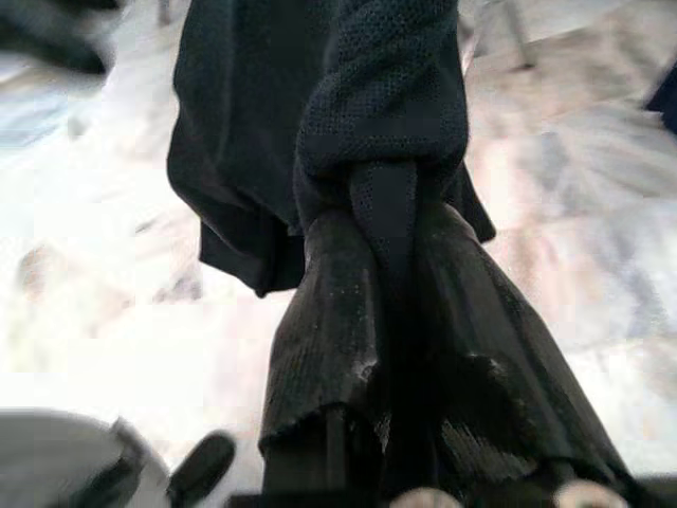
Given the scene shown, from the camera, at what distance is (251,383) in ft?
2.57

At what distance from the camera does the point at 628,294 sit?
0.80 metres

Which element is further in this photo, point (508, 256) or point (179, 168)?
point (508, 256)

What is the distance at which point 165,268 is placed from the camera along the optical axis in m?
0.95

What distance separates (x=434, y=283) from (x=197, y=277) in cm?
92.1

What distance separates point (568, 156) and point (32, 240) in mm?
1292

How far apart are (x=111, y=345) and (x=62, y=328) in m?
0.13

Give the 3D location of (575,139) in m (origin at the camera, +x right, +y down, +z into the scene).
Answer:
(0.559, -0.256, 1.002)

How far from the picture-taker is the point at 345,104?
0.232ft

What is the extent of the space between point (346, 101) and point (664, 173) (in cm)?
112.5

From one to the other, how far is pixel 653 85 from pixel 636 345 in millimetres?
713

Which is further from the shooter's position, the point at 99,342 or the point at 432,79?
the point at 99,342

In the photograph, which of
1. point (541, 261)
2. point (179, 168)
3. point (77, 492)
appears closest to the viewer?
point (179, 168)

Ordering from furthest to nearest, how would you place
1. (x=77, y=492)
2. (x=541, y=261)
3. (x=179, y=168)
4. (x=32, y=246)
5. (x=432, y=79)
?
(x=32, y=246)
(x=541, y=261)
(x=77, y=492)
(x=179, y=168)
(x=432, y=79)

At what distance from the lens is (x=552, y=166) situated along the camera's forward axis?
0.97 m

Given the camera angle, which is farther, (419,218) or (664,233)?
(664,233)

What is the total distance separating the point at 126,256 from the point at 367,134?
3.368 feet

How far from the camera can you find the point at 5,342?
0.90 m

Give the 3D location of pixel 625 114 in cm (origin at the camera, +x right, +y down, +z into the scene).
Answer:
(69.3, -32.1, 102.5)

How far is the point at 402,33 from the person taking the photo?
0.07 metres

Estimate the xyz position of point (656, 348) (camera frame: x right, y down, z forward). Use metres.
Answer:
(0.557, 0.178, 0.743)

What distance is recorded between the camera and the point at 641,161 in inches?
37.37

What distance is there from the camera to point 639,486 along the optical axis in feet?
0.20
